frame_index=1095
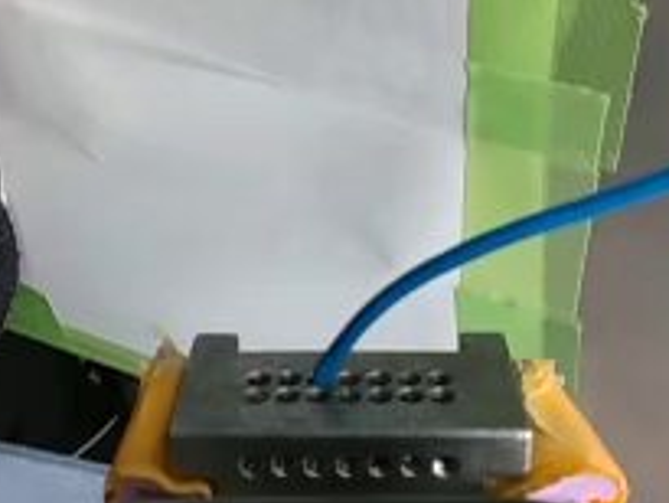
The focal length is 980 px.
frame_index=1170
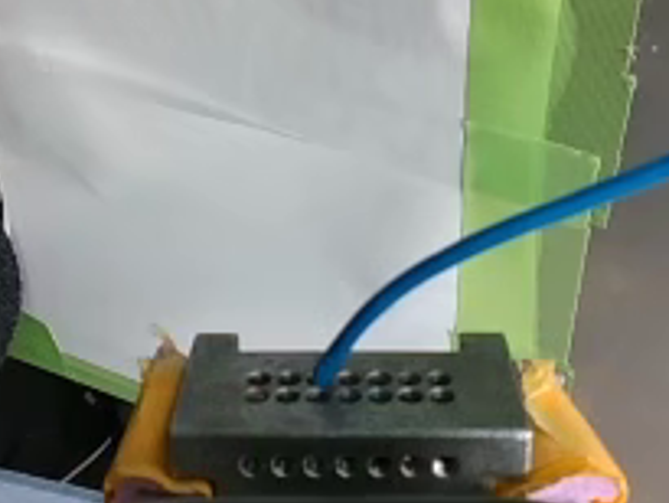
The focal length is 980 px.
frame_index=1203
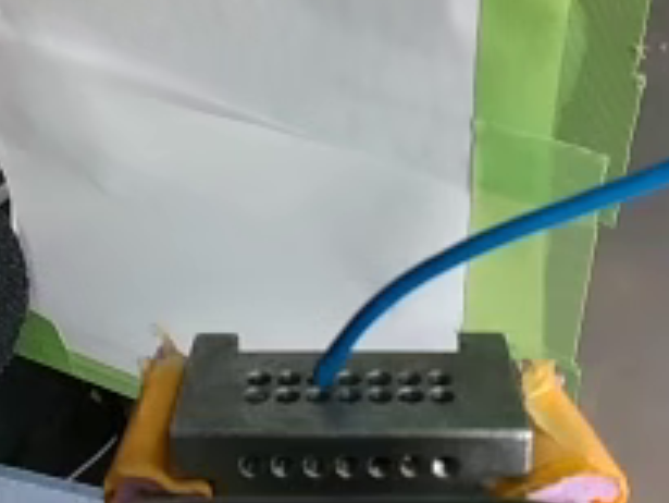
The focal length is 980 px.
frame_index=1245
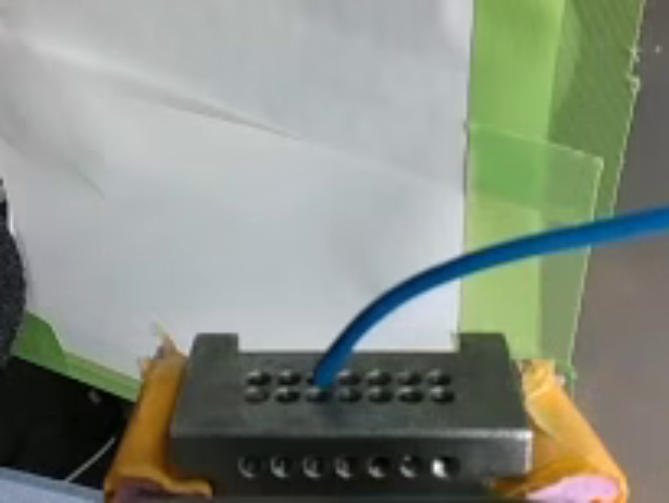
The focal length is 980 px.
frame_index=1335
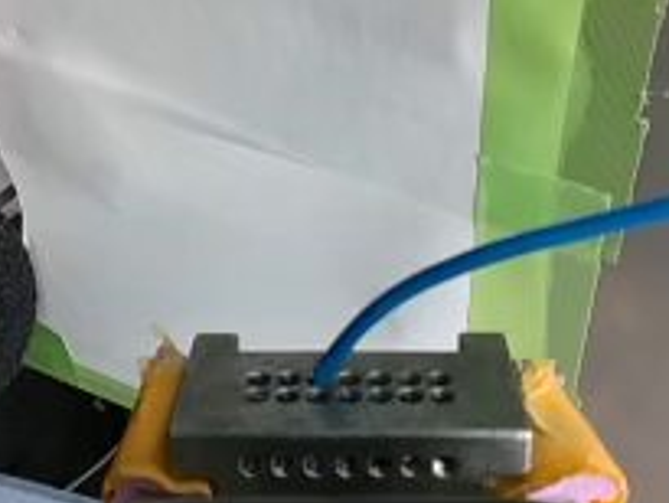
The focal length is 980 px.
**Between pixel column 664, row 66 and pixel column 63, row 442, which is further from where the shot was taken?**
pixel column 63, row 442

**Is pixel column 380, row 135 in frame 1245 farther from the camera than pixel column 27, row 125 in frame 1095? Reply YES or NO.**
NO

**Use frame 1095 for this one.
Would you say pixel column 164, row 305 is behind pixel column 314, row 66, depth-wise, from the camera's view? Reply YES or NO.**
YES

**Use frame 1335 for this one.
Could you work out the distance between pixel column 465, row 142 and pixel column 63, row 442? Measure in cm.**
approximately 68.2 centimeters

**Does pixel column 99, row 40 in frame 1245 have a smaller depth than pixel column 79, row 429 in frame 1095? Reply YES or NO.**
YES

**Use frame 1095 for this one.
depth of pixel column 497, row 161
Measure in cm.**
approximately 28.6 centimeters

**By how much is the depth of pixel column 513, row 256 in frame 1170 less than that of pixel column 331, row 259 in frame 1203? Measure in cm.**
5.1 centimeters

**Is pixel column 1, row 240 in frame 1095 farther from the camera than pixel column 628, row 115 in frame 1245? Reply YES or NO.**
YES

